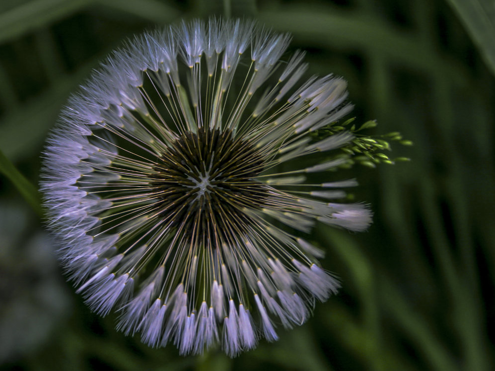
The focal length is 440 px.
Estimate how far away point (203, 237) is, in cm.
5.7
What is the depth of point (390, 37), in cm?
7.1
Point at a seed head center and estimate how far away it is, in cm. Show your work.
Pixel: (208, 183)
Edges: (155, 204), (262, 162)
Size in the image = √((262 − 155)² + (204 − 162)²) = 115 px
Real size ≈ 1.5 cm
Distance from the camera = focal length × real size ÷ size in the image = 440 × 1.5 ÷ 115 = 5.7 cm
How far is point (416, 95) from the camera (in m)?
0.077
